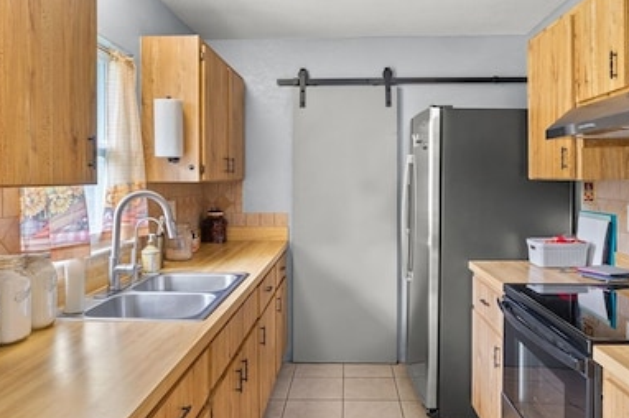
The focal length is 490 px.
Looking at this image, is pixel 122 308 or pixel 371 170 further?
pixel 371 170

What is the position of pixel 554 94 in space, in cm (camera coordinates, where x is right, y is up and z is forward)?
(117, 56, 231)

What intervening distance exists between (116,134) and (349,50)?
1.96m

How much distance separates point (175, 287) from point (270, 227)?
137 cm

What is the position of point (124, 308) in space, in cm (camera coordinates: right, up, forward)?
(-80, -42, 214)

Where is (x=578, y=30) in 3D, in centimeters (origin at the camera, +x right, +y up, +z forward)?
(117, 79, 209)

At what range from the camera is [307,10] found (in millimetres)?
3071

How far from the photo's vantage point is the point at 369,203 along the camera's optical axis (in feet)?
12.1

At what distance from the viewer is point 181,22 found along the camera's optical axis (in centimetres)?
331

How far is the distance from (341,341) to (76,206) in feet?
7.39

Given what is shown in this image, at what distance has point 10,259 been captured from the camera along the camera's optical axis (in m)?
1.43

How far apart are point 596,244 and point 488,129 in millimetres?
823

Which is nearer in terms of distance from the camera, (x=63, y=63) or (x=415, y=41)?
(x=63, y=63)

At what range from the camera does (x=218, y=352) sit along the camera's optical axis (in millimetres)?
1724

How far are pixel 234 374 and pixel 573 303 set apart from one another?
51.3 inches

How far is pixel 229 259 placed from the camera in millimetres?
2955

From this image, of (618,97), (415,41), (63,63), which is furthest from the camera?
(415,41)

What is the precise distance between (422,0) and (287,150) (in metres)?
1.48

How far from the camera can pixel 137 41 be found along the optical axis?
264cm

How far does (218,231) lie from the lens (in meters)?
3.62

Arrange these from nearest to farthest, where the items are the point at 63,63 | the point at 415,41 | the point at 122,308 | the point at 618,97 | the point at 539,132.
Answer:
the point at 63,63
the point at 618,97
the point at 122,308
the point at 539,132
the point at 415,41

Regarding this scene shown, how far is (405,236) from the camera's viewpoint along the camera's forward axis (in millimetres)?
3541

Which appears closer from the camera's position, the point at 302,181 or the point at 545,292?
the point at 545,292
